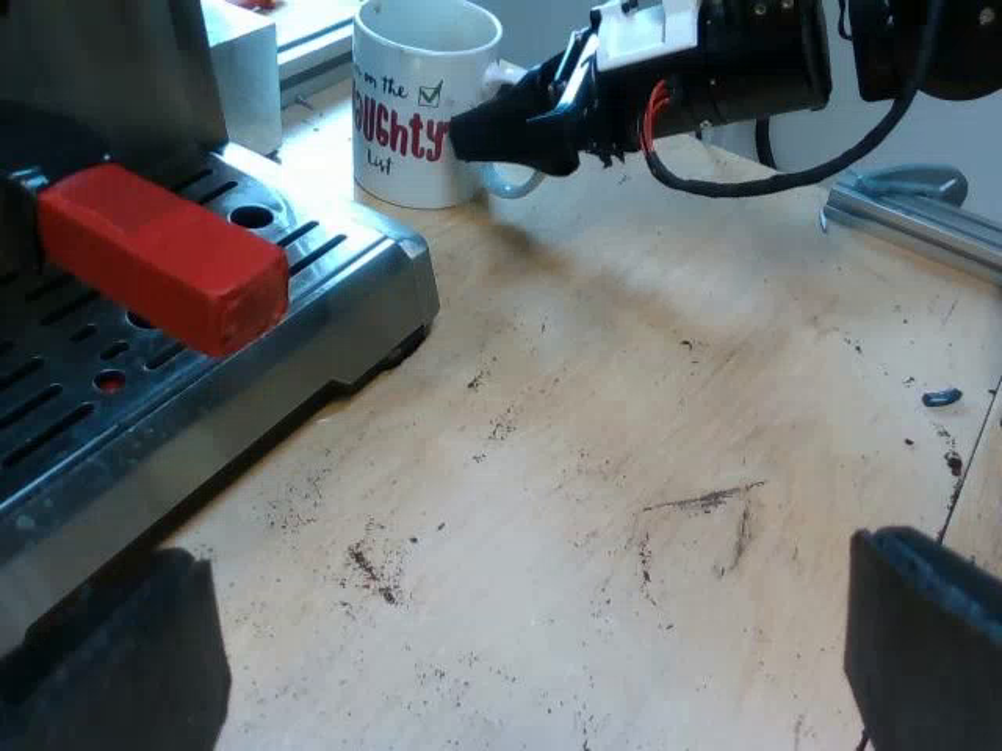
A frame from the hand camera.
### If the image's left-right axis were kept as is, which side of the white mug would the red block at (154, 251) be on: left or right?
Left

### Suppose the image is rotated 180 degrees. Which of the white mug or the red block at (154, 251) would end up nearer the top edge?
The red block

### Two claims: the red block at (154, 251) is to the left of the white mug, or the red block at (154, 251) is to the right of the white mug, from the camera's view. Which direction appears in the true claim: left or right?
Left

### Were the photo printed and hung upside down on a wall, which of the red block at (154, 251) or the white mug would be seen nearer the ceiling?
The red block

